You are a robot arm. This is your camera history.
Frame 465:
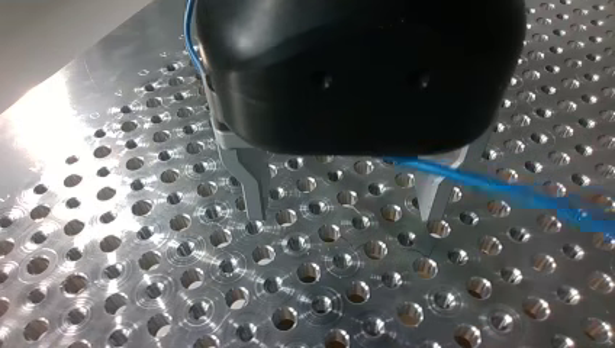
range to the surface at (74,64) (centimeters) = 27
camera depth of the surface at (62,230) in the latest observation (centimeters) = 19
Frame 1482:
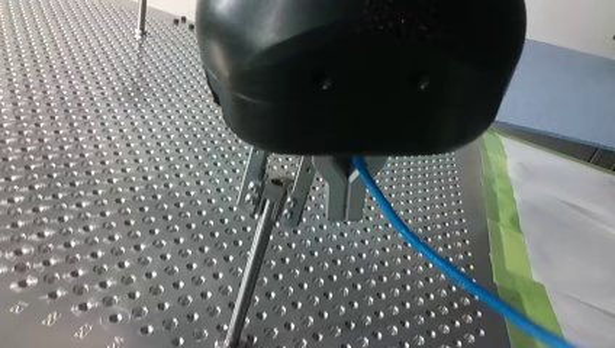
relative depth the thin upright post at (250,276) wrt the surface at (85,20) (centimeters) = -44
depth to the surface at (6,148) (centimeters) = 37
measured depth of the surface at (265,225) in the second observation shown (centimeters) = 22
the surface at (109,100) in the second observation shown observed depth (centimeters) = 49
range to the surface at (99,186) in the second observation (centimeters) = 36
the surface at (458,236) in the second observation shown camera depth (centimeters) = 45
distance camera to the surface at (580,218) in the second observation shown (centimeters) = 58
